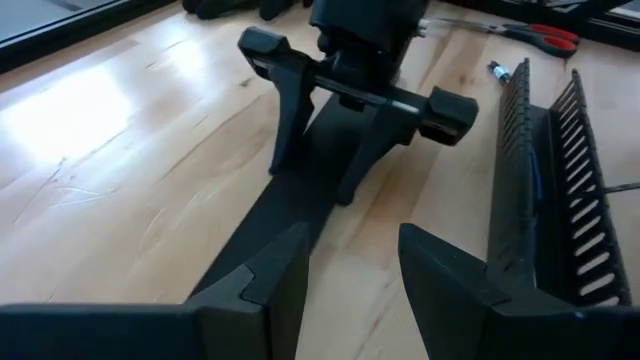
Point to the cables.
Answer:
[535,180]

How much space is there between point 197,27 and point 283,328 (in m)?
0.429

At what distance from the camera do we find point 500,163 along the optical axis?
0.262 meters

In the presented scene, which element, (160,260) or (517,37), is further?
(517,37)

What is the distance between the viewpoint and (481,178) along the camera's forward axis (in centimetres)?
26.6

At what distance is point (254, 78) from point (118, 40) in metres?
0.176

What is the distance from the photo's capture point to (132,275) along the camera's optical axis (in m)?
0.192

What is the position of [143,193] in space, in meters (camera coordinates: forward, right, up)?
(0.231, -0.128, -0.008)

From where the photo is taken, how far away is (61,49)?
348 mm

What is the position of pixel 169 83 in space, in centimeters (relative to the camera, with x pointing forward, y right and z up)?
(32.1, -15.2, 9.9)

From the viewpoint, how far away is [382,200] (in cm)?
24.3

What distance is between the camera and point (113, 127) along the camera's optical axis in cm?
27.5

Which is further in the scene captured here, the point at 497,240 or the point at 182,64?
the point at 182,64

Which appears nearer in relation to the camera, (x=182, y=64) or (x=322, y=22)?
(x=322, y=22)

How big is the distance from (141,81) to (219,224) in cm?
19.7

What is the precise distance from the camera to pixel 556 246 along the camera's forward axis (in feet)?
0.729

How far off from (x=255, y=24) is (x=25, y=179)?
30.5 centimetres

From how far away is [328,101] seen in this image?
31.8cm
